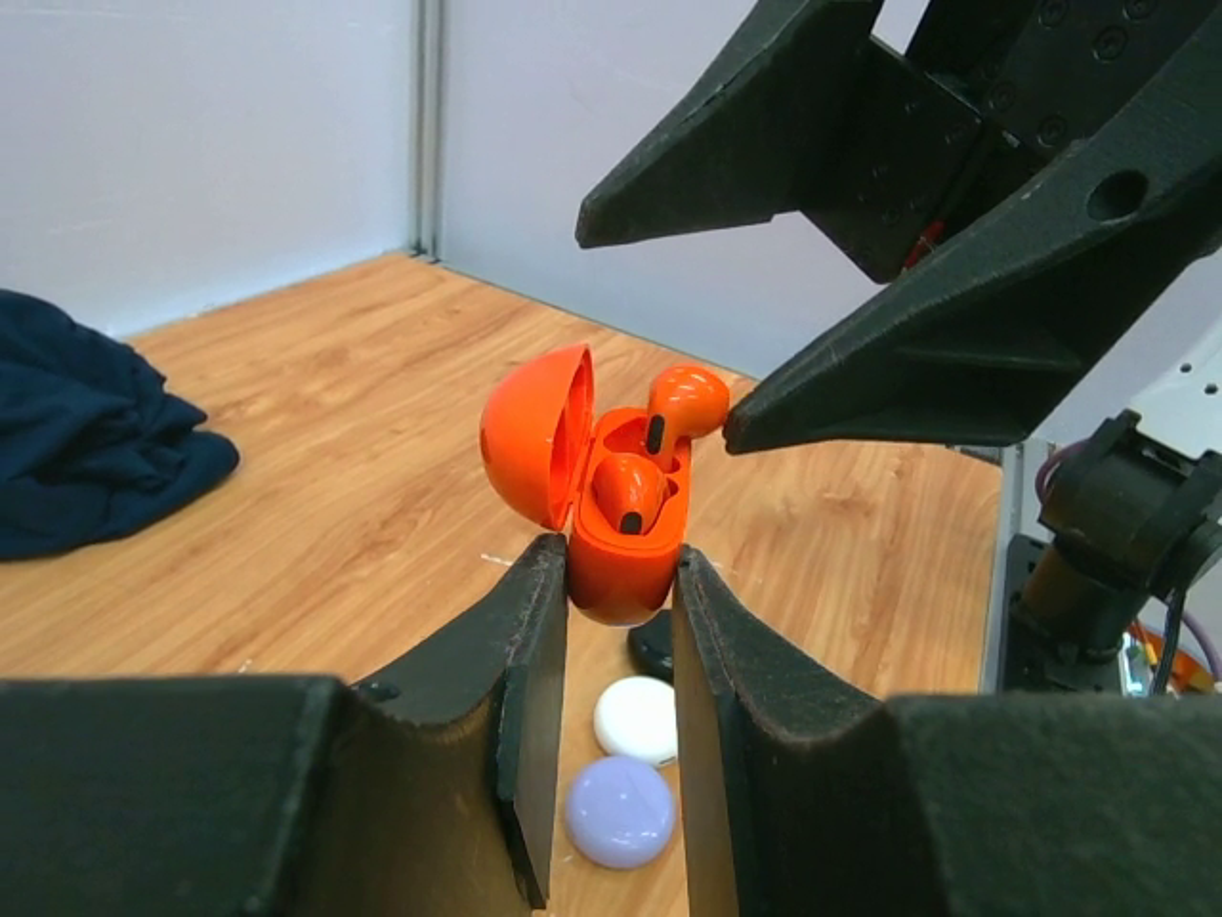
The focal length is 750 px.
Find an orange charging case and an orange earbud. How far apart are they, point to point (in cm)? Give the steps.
Orange charging case: pixel (541, 438), depth ≈ 12.4 cm
Orange earbud: pixel (690, 400), depth ≈ 14.3 cm
Offset across the image ≈ 2.8 cm
Depth offset = 14.3 − 12.4 = 1.9 cm
Distance = √(offset across the image² + depth offset²) = √(2.8² + 1.9²) = 3.4 cm
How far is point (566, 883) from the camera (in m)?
0.314
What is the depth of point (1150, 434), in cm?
41.0
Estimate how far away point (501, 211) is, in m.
0.913
